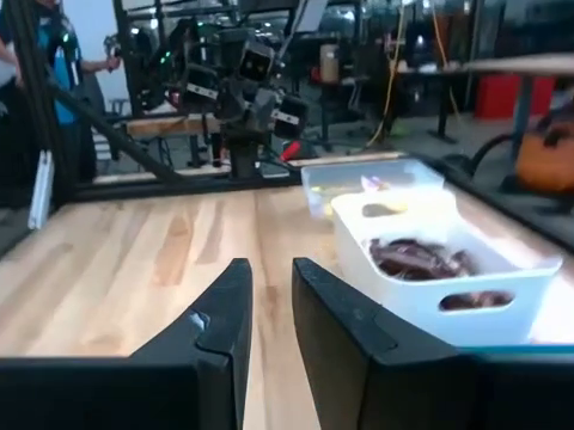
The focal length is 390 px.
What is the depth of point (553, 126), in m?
2.80
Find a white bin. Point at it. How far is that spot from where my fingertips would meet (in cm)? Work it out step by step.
Where the fingertips would meet: pixel (281, 279), depth ≈ 10.9 cm
White bin: pixel (490, 326), depth ≈ 29.8 cm
Forward = object depth - fingertip depth = 29.8 - 10.9 = 18.9 cm
Right of the fingertips ≈ 18.1 cm
Down from the fingertips ≈ 7.0 cm
Distance = sqrt(forward^2 + right^2 + down^2) = sqrt(18.9^2 + 18.1^2 + 7.0^2) = 27.1 cm
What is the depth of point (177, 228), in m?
0.61
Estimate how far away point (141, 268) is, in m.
0.51
